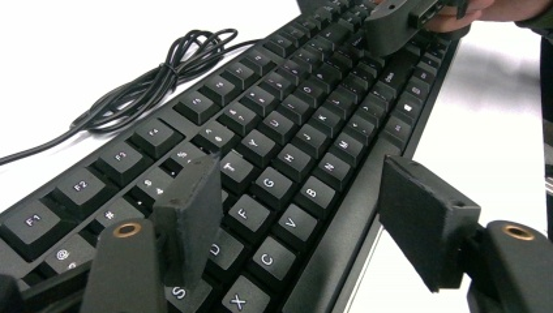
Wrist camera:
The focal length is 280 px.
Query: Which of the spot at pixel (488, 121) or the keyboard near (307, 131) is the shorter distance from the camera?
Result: the keyboard near (307, 131)
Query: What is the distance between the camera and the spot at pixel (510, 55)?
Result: about 30.3 cm
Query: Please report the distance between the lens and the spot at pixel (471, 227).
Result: about 6.5 cm
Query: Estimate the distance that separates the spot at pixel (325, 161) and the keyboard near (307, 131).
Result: about 2.1 cm
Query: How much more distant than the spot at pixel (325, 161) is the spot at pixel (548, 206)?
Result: about 4.6 cm
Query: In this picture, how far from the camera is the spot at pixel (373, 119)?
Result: about 17.2 cm
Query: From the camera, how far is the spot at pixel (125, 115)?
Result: about 15.7 cm
